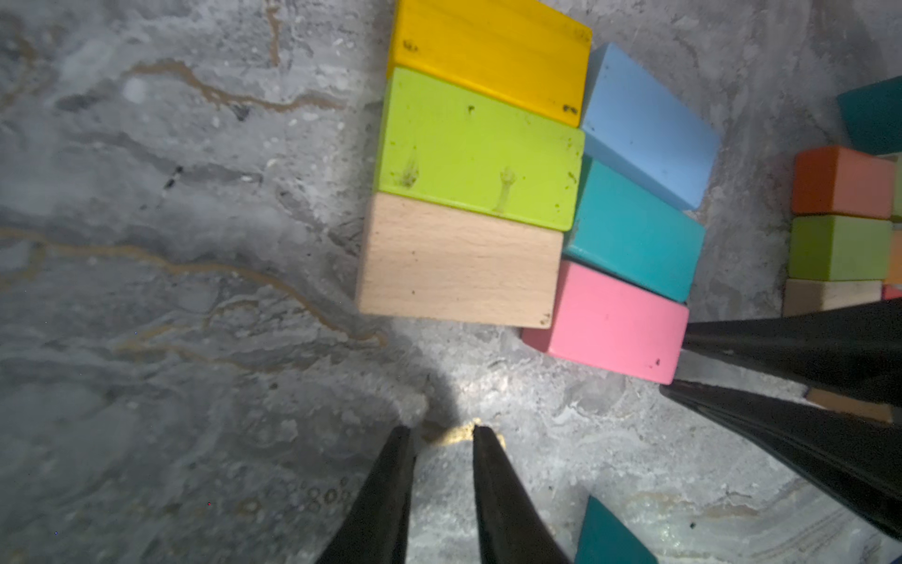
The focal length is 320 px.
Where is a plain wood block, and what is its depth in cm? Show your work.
Pixel: (449, 263)
Edges: (451, 319), (466, 212)
Size in pixels = √((466 - 451)² + (319 - 212)²) = 108 px
True size ≈ 2.8 cm
Depth = focal length × true size / size in pixels = 320 × 2.8 / 108 = 8.3 cm
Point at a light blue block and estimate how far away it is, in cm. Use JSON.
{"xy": [646, 136], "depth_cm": 10.8}
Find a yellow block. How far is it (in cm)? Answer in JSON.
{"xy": [505, 48], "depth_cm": 9.0}
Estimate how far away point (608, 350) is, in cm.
10.5
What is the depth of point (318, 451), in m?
0.092
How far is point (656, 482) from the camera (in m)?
0.141
